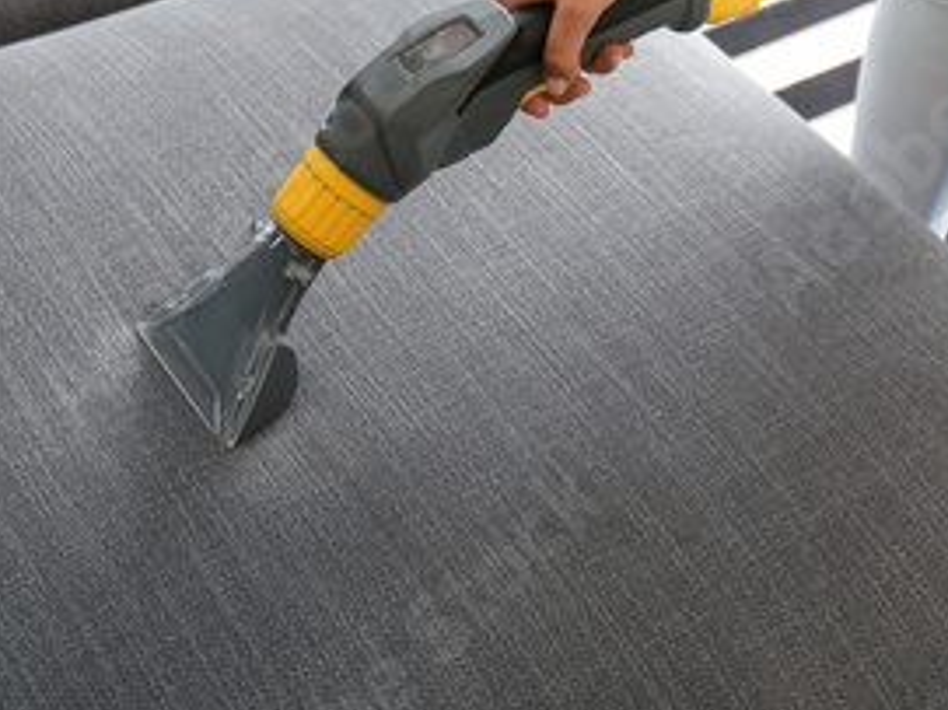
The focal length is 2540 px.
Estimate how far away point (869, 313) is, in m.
1.500
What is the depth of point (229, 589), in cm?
135.0
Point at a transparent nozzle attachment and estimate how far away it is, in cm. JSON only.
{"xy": [236, 334], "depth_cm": 140.5}
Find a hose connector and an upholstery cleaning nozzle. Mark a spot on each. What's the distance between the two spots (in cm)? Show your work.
Hose connector: at (323, 208), depth ~ 134.6 cm
Upholstery cleaning nozzle: at (435, 134), depth ~ 132.3 cm
Gap across the image ~ 7.0 cm
Depth gap = 134.6 - 132.3 = 2.3 cm
Distance = sqrt(gap across the image**2 + depth gap**2) = sqrt(7.0**2 + 2.3**2) = 7.4 cm
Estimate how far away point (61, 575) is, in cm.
135.2
